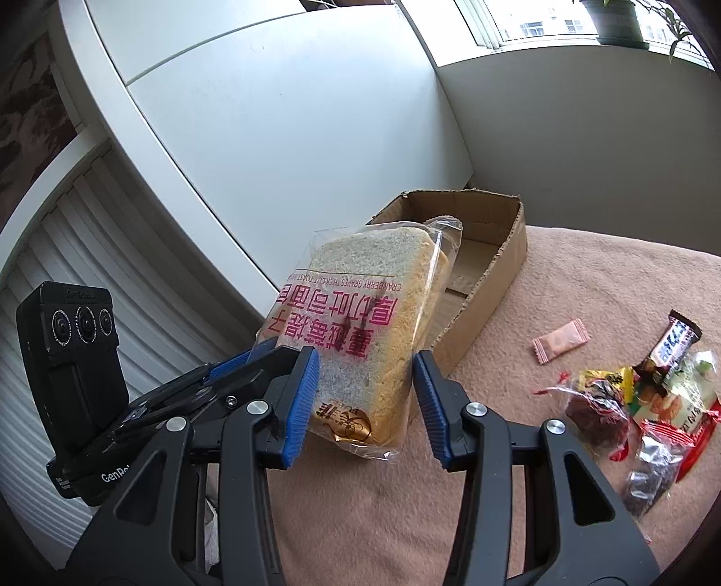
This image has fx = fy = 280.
measured depth of the point at (482, 211) (centimeters): 26.7
depth at the point at (385, 138) (centimeters): 44.0
larger camera distance the point at (444, 340) or the point at (160, 147): point at (160, 147)
far object the point at (428, 269) vs the point at (440, 197): point at (440, 197)
the point at (229, 231) camera distance (centimeters): 29.0
direct distance the point at (385, 138)–the point at (444, 340) (centimeters): 40.0
